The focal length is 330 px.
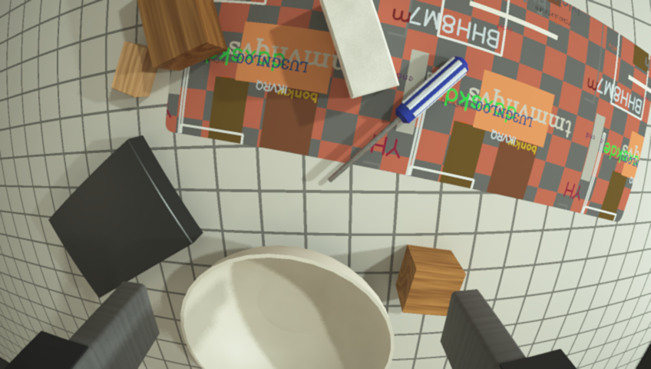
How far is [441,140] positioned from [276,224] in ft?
0.536

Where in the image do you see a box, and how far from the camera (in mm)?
[123, 218], 273 mm

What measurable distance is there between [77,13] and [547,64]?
1.570 feet

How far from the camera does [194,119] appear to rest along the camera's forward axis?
0.270m

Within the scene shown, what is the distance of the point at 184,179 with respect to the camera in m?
0.286

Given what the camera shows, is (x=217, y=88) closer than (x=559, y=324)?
Yes

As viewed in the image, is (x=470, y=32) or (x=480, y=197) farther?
(x=480, y=197)

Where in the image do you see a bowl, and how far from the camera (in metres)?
(285, 314), 0.314 metres

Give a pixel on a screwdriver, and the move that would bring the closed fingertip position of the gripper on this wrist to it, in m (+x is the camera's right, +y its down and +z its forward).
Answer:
(417, 102), offset (0.082, -0.110, 0.136)

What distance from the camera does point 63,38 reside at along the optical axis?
0.252 meters

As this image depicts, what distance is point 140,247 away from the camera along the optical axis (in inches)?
11.02

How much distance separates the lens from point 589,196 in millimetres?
266

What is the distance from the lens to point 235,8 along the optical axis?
0.795ft

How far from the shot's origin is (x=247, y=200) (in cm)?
28.7

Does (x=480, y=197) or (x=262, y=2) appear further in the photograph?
(x=480, y=197)

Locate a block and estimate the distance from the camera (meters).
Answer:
[360,45], 0.202 meters

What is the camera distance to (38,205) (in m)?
0.308

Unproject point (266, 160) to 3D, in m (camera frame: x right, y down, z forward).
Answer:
(-0.051, -0.021, 0.277)

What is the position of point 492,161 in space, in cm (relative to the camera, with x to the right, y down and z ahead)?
(15.0, -2.0, 26.5)

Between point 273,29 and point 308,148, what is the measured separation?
105mm

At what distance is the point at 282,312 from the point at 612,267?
16.10 inches
